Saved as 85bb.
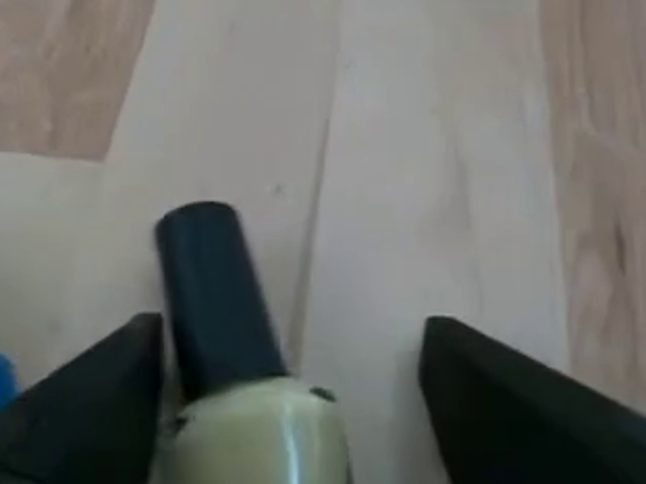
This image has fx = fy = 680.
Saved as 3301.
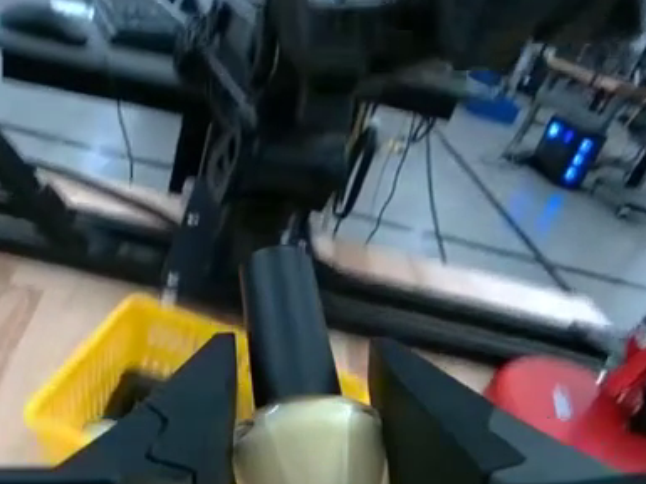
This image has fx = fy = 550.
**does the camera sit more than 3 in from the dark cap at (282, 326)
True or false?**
True.

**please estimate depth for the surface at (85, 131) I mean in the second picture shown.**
110.3 in.

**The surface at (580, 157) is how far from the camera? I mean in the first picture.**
5.1 in.

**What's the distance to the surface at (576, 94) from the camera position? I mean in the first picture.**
5.4 in.

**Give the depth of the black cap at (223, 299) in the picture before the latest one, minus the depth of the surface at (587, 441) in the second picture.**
-11.5 in.

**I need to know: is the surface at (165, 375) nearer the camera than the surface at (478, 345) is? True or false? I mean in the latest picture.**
True.

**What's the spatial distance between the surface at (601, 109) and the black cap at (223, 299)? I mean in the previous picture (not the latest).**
3.3 in.

